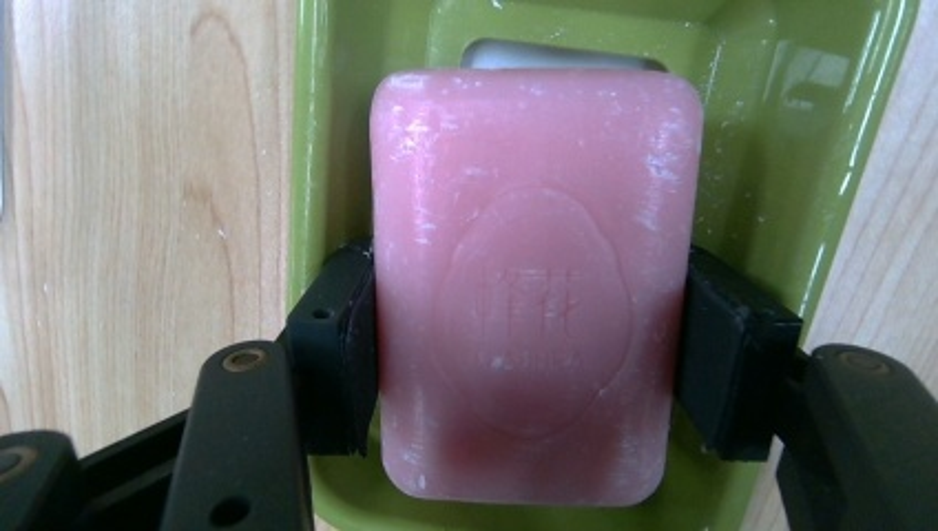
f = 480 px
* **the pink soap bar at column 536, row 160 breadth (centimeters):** 5
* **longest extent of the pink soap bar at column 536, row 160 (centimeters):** 7
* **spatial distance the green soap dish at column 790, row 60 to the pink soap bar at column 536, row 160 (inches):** 2
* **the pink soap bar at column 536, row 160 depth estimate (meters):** 0.07
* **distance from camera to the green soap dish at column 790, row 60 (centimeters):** 9
